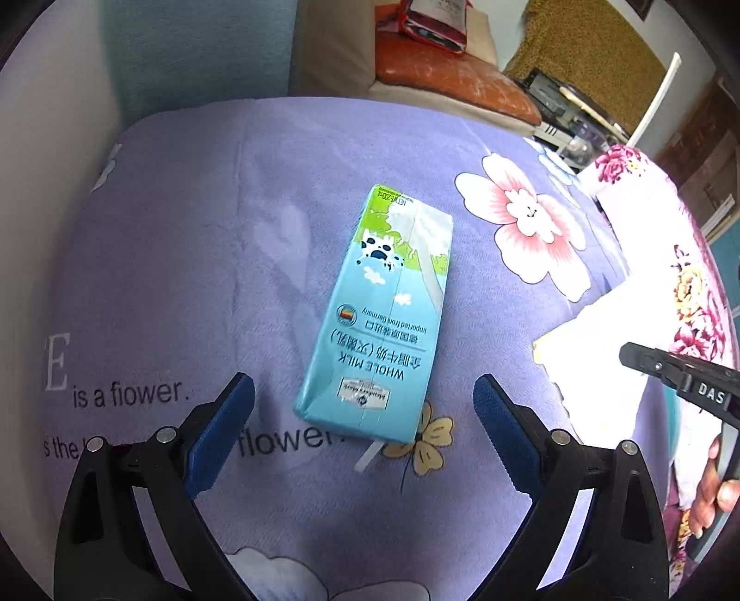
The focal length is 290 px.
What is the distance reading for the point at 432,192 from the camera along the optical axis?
20.9cm

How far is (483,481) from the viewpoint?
126 mm

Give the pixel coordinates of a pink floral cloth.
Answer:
(666, 258)

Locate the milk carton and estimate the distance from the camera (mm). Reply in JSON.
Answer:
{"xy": [381, 318], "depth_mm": 116}

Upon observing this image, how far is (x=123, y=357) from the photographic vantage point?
11.5 centimetres

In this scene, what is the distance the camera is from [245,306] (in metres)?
0.14

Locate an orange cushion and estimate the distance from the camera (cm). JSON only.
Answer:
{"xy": [451, 83], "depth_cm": 62.4}

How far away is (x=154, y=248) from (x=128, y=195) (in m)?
0.07

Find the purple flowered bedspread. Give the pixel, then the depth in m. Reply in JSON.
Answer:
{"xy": [194, 258], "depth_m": 0.148}

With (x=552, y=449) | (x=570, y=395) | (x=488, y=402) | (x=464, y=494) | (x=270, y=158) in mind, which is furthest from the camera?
(x=270, y=158)

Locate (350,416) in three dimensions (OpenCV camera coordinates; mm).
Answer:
(-4, 43, 99)

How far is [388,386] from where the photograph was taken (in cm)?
10.6

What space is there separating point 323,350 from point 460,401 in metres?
0.09

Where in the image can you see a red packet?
[437,20]

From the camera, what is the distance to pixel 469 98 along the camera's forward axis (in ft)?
2.15

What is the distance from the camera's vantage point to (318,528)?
103mm

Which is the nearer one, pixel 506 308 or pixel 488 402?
pixel 488 402

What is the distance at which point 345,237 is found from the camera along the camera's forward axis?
173 mm

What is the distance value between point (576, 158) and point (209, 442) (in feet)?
5.93

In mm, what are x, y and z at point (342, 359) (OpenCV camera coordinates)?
(-8, 23, 106)

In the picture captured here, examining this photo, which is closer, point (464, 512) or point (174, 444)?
point (174, 444)

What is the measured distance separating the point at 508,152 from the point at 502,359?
0.26 m
